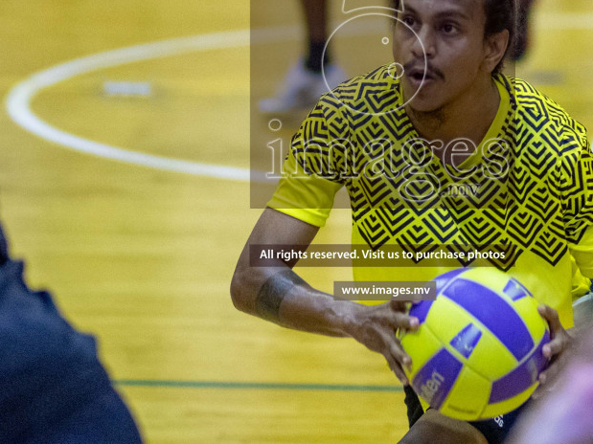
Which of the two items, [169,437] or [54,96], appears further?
[54,96]

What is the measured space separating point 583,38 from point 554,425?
14.3m

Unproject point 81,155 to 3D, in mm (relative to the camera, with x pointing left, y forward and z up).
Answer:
(819, 14629, 254)

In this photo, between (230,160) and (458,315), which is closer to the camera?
(458,315)

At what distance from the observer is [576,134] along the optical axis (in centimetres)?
699

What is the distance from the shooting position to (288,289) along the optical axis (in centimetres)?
668

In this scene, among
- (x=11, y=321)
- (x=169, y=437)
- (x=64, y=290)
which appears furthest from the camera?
(x=64, y=290)

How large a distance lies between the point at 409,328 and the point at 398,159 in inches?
22.4

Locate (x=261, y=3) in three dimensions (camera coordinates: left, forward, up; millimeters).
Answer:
(182, 19599, 1121)

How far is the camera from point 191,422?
9912mm

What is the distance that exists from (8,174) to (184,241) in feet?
5.16

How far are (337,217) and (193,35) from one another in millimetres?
5122

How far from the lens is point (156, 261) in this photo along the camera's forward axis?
1233cm

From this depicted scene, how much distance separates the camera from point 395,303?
6.37 meters

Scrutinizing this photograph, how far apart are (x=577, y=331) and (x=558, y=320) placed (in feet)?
0.54

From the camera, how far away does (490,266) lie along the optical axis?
690 cm

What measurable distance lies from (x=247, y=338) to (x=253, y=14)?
26.9 ft

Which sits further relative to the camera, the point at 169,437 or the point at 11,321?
the point at 169,437

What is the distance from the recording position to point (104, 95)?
1628cm

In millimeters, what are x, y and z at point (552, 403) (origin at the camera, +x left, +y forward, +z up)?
(-269, 4019, -191)

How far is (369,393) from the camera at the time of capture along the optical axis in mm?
10315

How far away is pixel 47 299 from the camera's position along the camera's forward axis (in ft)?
18.2

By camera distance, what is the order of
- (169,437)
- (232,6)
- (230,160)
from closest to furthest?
(169,437) → (230,160) → (232,6)
